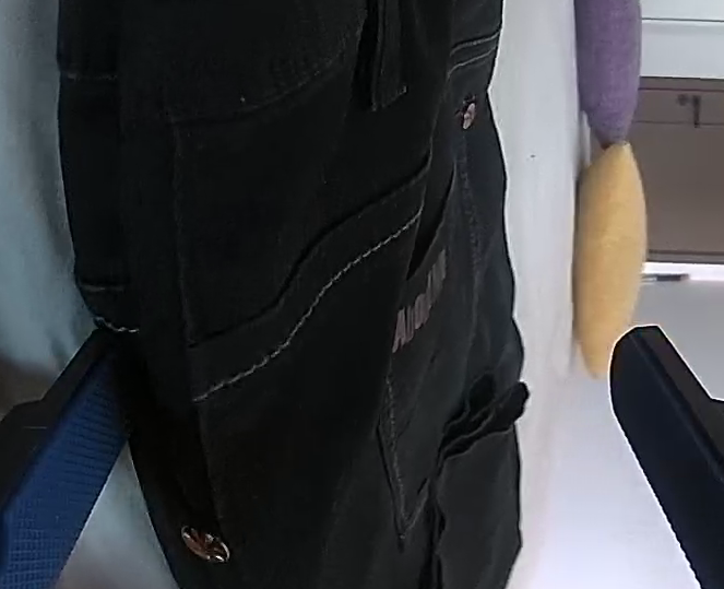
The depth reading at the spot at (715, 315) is 3.49 meters.
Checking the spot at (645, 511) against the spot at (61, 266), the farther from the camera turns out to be the spot at (645, 511).
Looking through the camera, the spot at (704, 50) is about 3.09 meters away.
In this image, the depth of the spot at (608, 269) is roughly 1.25 meters.
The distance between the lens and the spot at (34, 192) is 0.11 meters.
